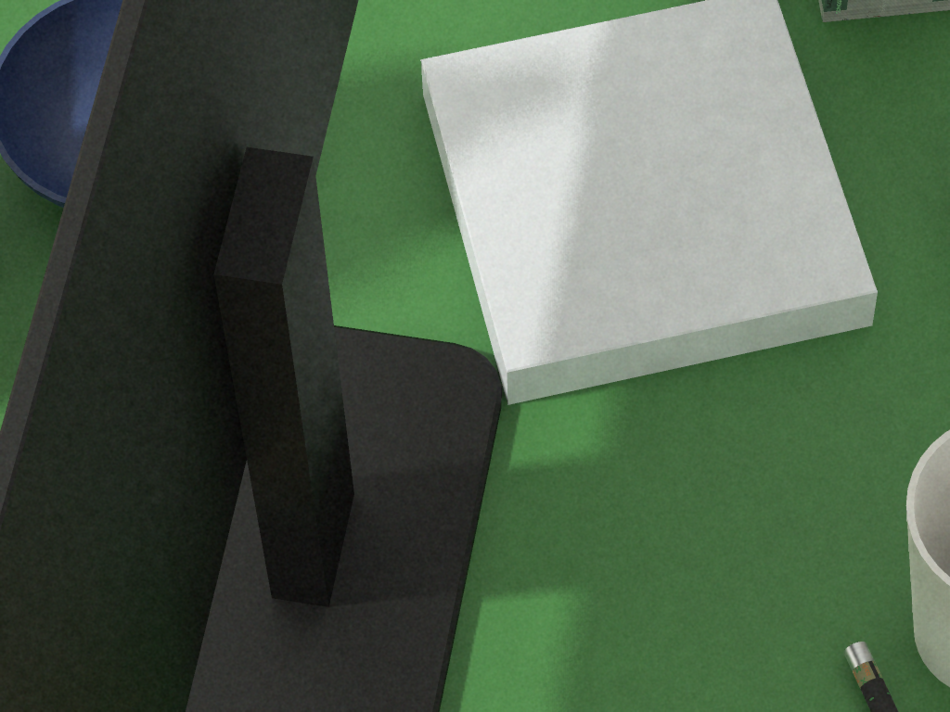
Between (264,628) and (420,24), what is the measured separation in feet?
1.064

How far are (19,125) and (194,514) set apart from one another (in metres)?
0.367

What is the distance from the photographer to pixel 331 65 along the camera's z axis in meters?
1.403

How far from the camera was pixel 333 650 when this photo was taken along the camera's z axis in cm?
142.9

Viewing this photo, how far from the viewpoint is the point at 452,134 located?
1531 millimetres

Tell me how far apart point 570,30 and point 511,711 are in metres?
0.330

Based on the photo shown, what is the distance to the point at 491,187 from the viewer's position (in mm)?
1516

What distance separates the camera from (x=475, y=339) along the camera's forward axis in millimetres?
1514

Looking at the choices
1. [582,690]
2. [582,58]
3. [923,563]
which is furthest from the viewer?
[582,58]

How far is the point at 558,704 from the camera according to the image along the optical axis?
1425 mm

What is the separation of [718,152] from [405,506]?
21.9 cm

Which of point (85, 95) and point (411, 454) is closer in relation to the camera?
point (411, 454)

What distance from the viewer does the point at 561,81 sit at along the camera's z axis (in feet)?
5.064

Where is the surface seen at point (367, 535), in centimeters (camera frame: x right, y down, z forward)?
(-4.6, 7.7, 145.6)

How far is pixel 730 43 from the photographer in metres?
1.552

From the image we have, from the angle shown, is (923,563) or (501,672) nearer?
(923,563)

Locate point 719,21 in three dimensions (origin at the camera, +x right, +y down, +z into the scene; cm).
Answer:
(11.3, -15.4, 155.8)

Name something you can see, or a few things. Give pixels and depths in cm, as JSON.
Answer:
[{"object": "battery", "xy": [869, 678], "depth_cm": 141.6}]
